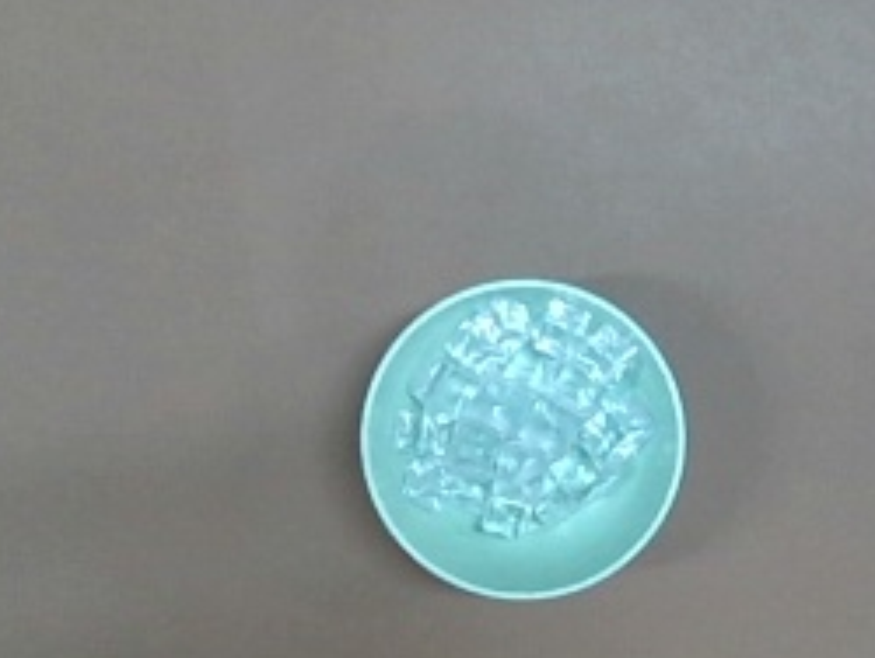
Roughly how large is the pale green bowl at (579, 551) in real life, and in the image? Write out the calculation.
True size ~ 13.5 cm
Opposite edges: (362, 439), (684, 439)
Apparent size = 684 - 362 = 322 px
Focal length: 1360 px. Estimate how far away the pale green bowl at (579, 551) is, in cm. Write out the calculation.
Depth = focal length * true size / apparent size = 1360 * 13.5 / 322 = 57.0 cm
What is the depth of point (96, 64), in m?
0.588
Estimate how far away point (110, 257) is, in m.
0.599
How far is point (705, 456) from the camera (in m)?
0.619
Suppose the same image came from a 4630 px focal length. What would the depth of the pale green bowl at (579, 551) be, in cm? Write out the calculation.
Depth = focal length * true size / apparent size = 4630 * 13.5 / 322 = 194.1 cm
